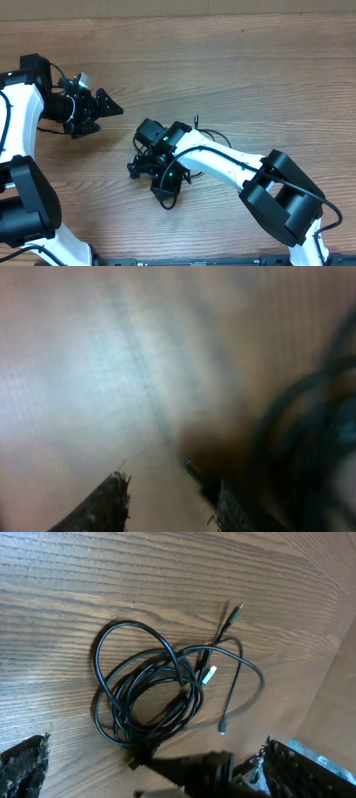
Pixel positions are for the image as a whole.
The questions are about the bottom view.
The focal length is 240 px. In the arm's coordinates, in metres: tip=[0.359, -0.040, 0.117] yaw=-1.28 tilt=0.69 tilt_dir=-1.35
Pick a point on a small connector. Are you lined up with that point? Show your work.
Small connector: pixel (223, 728)
Going straight down, the gripper lands at: (48, 645)
Gap right in the picture ≈ 0.276 m
Gap up in the picture ≈ -0.249 m
Picture right, in the arm's axes = (cos(yaw), sin(yaw)) = (cos(-1.28), sin(-1.28)) = (0.287, -0.958)
Picture up, in the arm's axes = (-sin(yaw), cos(yaw)) = (0.958, 0.287)
Move = gap right · picture right + gap up · picture up = 0.276 · (0.287, -0.958) + (-0.249) · (0.958, 0.287) = (-0.159, -0.336) m
New position = tip + move = (0.359, -0.040) + (-0.159, -0.336) = (0.200, -0.376) m
Distance to move = √((-0.159)² + (-0.336)²) = 0.372 m
Lined up (within 0.02 m)? 0.372 ≥ 0.02, so no
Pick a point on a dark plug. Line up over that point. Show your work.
Dark plug: pixel (235, 610)
Going straight down, the gripper lands at: (48, 645)
Gap right in the picture ≈ 0.245 m
Gap up in the picture ≈ -0.013 m (measured parallel to the ground, though from here the point appears above the landing spot)
Picture right, in the arm's axes = (cos(yaw), sin(yaw)) = (cos(-1.28), sin(-1.28)) = (0.287, -0.958)
Picture up, in the arm's axes = (-sin(yaw), cos(yaw)) = (0.958, 0.287)
Move = gap right · picture right + gap up · picture up = 0.245 · (0.287, -0.958) + (-0.013) · (0.958, 0.287) = (0.058, -0.238) m
New position = tip + move = (0.359, -0.040) + (0.058, -0.238) = (0.417, -0.278) m
Distance to move = √(0.058² + (-0.238)²) = 0.245 m
Lined up to begin with (within 0.02 m)? 0.245 ≥ 0.02, so no
